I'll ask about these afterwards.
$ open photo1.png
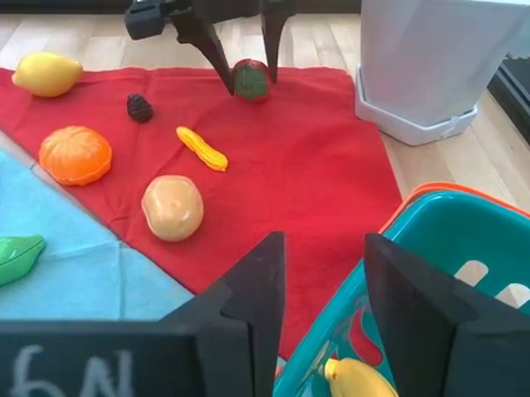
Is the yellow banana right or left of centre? right
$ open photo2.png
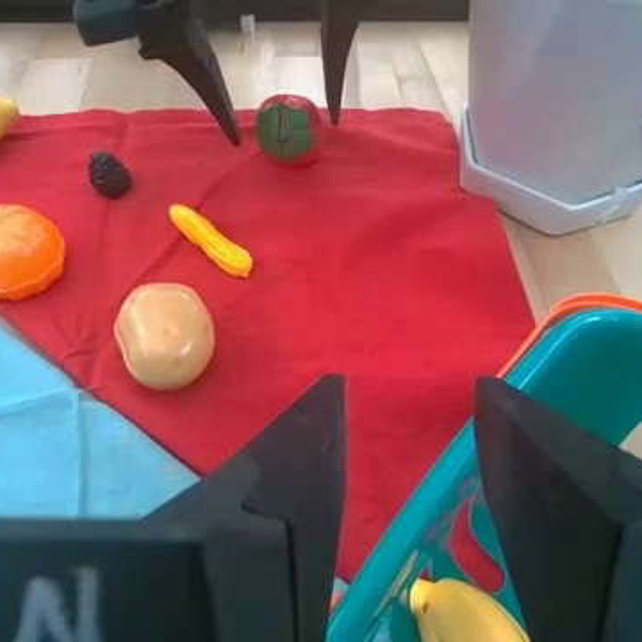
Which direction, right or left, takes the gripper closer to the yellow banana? right
